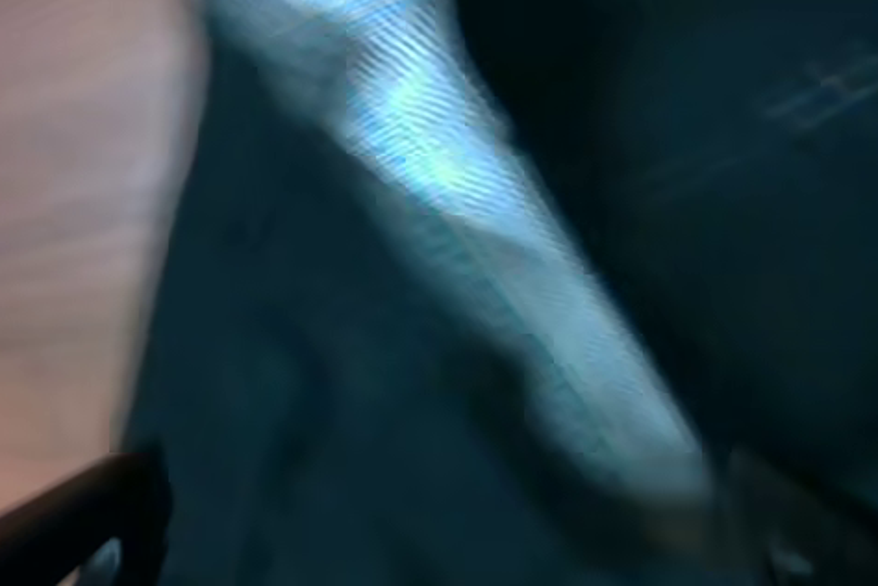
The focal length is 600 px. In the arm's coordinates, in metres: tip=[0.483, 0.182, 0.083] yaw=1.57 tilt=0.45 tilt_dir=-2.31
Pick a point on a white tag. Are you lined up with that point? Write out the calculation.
White tag: at (465, 197)
Spot straight below the gripper: (561, 331)
Gap right in the picture: about -0.030 m
Gap up in the picture: about 0.039 m
Picture right, in the arm's axes = (cos(yaw), sin(yaw)) = (cos(1.57), sin(1.57)) = (0.001, 1.000)
Picture up, in the arm's axes = (-sin(yaw), cos(yaw)) = (-1.000, 0.001)
Move = gap right * picture right + gap up * picture up = -0.030 * (0.001, 1.000) + 0.039 * (-1.000, 0.001) = (-0.039, -0.030) m
New position = tip + move = (0.483, 0.182) + (-0.039, -0.030) = (0.444, 0.152) m
Length of the move = sqrt((-0.039)^2 + (-0.030)^2) = 0.049 m
Lined up (within 0.02 m)? 0.049 >= 0.02, so no
